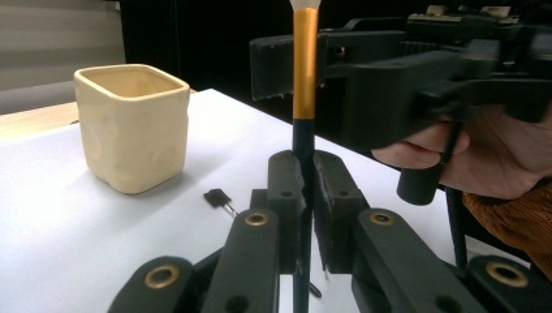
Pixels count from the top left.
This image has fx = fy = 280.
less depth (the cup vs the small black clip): the cup
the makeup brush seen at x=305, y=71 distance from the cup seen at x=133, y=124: 20.9 centimeters
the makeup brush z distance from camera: 8.6 centimeters
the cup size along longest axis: 13.8 centimeters
